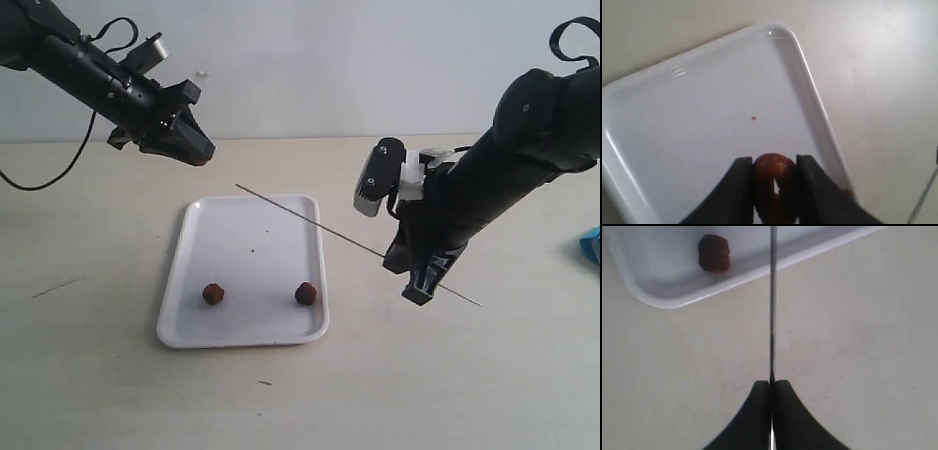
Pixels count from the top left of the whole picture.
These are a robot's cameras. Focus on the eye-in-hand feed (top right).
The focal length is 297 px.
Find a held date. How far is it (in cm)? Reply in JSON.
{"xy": [774, 192], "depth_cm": 10.9}
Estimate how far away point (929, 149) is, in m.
0.44
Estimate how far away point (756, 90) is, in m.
0.27
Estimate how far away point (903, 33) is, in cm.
41.2
